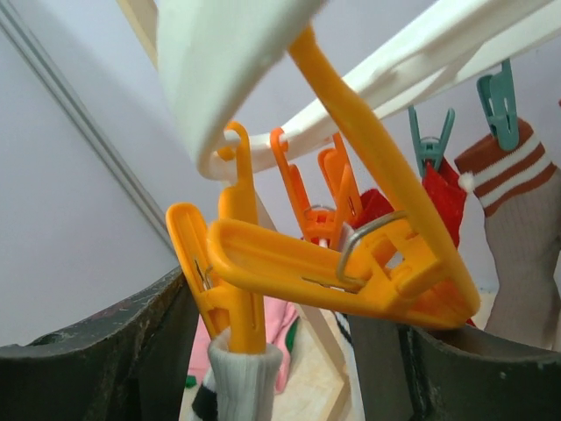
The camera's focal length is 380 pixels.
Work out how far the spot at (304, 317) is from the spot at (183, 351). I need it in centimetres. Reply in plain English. Straight-line distance, the spot at (304, 317) to the spot at (183, 351): 35.0 centimeters.
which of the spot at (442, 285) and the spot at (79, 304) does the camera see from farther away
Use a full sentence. Of the spot at (442, 285) and the spot at (79, 304), the one sitting further away is the spot at (79, 304).
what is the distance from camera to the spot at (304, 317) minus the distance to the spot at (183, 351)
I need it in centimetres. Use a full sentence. The distance from the camera to the spot at (304, 317) exceeds that to the spot at (183, 351) by 33.5 centimeters.
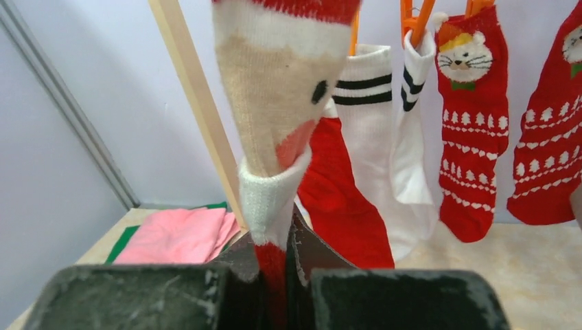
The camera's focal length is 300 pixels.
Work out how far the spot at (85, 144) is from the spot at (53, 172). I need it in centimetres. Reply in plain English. Straight-line distance, the spot at (85, 144) to the spot at (53, 172): 9.4 centimeters.
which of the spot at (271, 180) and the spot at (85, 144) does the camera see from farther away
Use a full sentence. Of the spot at (271, 180) and the spot at (85, 144), the one sitting further away is the spot at (85, 144).
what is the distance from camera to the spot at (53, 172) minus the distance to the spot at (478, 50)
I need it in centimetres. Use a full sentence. The distance from the camera to the spot at (53, 172) exceeds that to the spot at (478, 50) by 37.8 centimeters.
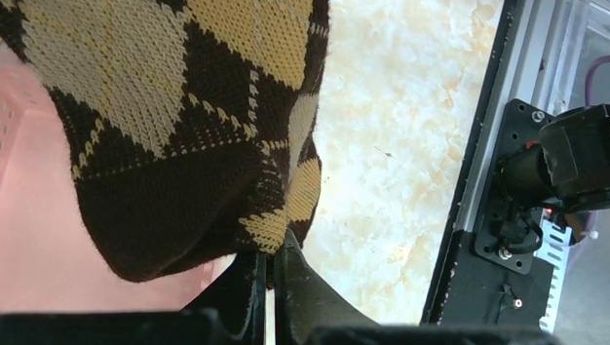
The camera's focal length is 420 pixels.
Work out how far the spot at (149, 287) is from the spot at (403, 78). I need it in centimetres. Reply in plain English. Straight-line distance, the spot at (149, 287) to the spot at (403, 78): 35.4 centimeters.
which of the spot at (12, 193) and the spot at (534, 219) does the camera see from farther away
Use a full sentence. Of the spot at (12, 193) and the spot at (534, 219), the one sitting further away is the spot at (534, 219).
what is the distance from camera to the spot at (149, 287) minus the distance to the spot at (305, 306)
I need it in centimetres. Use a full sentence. The distance from the camera to the spot at (149, 287) exceeds that to the spot at (305, 306) by 28.4 centimeters.
